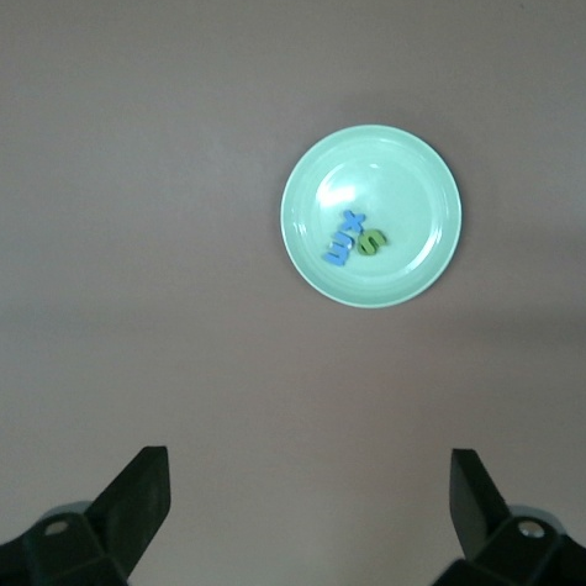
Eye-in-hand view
[INFO] lateral move to align with the green plate seen at (375, 172): 50 millimeters right
[INFO] the green plate seen at (375, 172) camera depth: 538 millimeters
[INFO] vertical end effector jog to the green plate seen at (375, 172) in wrist frame: 167 millimeters up
